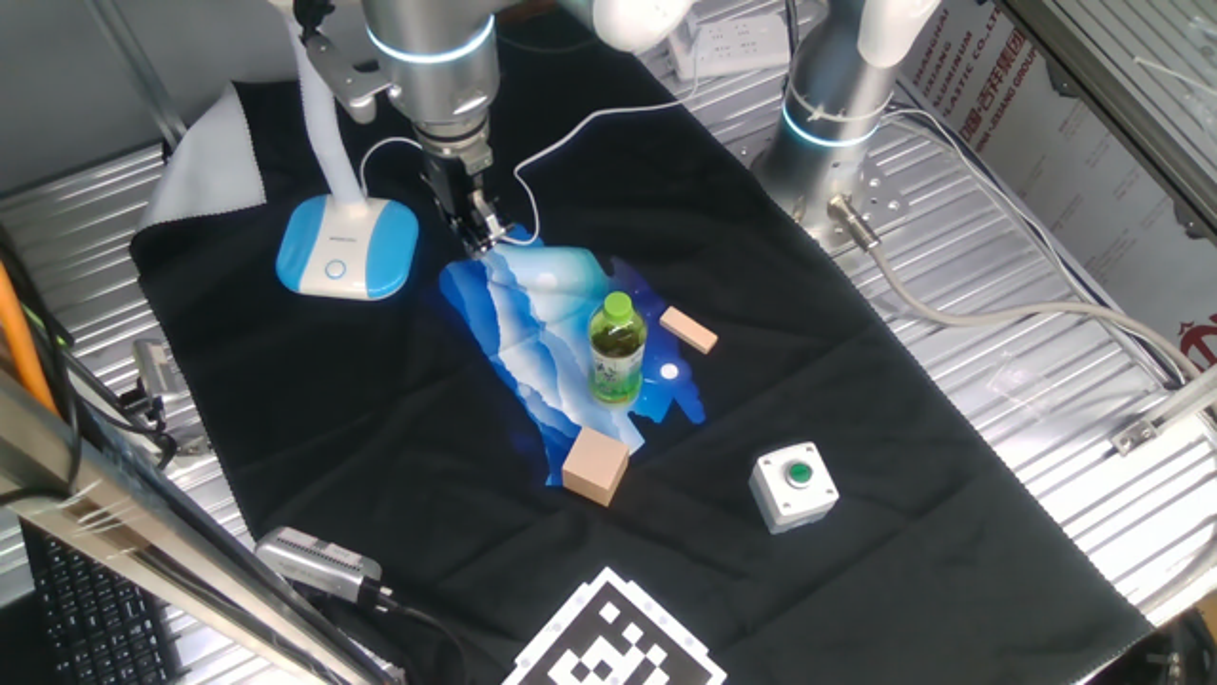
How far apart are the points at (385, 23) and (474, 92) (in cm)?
9.6
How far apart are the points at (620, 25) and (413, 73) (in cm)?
18.1
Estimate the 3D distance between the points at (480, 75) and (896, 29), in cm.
47.0
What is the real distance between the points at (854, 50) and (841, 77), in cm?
4.1
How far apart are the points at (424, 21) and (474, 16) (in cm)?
4.1
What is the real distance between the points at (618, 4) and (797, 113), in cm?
51.7
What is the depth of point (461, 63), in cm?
70.2
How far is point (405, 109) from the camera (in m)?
0.74
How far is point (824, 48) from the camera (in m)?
0.99
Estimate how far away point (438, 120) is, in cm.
74.2
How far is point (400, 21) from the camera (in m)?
0.65
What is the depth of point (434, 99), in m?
0.72
